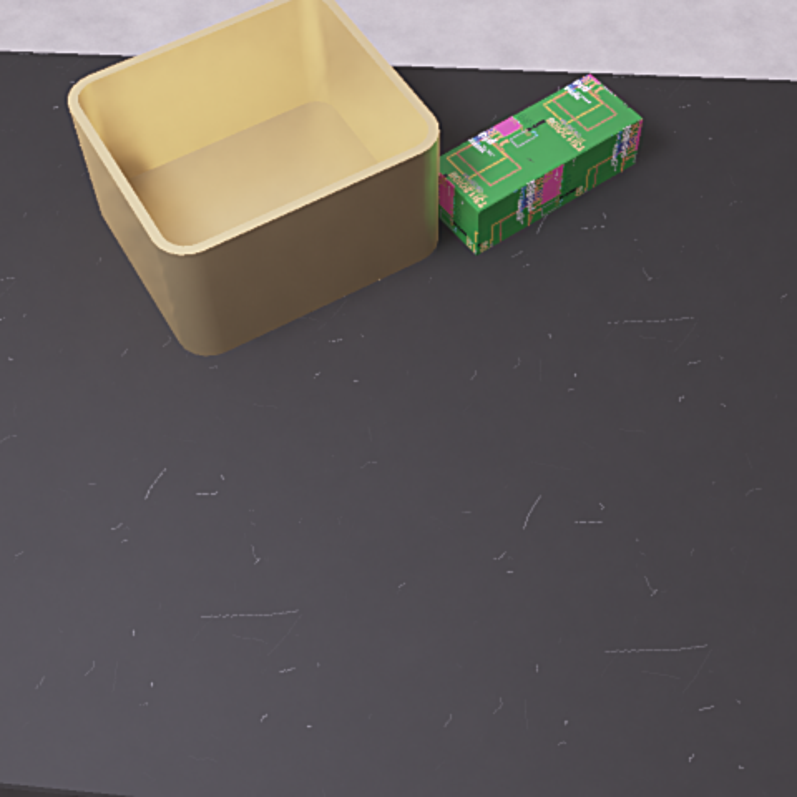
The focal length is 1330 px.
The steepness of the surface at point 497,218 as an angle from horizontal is 90°.
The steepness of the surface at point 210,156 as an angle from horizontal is 0°.
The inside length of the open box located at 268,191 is 181 millimeters.
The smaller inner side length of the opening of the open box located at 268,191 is 162 millimeters.
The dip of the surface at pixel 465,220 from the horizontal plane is 90°.
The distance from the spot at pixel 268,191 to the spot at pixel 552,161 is 198 millimeters.
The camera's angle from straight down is 34°.
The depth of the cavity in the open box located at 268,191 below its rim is 95 millimeters.
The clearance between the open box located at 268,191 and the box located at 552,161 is 5 millimeters.
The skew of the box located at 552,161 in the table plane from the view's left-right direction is 36°.
